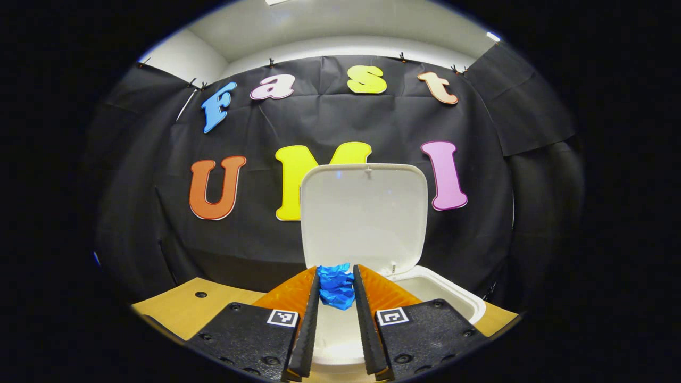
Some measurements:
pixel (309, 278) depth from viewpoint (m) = 0.115
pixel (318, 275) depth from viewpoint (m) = 0.123
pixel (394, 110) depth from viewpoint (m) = 0.609
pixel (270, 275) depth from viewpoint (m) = 0.494
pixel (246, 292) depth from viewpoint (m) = 0.474
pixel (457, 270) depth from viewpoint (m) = 0.516
